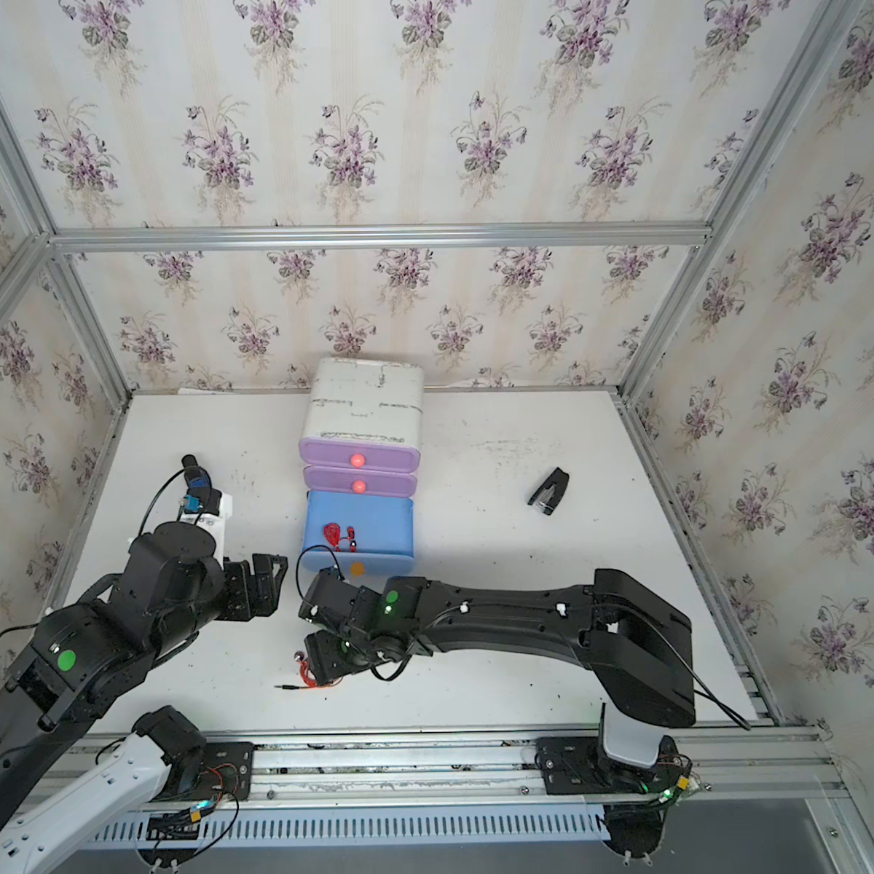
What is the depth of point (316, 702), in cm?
82.2
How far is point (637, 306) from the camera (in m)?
1.102
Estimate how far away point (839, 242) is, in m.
0.751
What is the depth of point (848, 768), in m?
0.738
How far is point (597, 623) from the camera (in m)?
0.475
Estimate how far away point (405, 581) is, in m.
0.605
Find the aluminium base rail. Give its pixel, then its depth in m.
(752, 768), 0.765 m
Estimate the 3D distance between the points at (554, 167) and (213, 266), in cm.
64.3
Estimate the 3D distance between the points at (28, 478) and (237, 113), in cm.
70.3
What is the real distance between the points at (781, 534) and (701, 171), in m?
0.618
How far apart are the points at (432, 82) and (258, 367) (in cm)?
65.2
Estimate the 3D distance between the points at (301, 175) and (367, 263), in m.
0.200
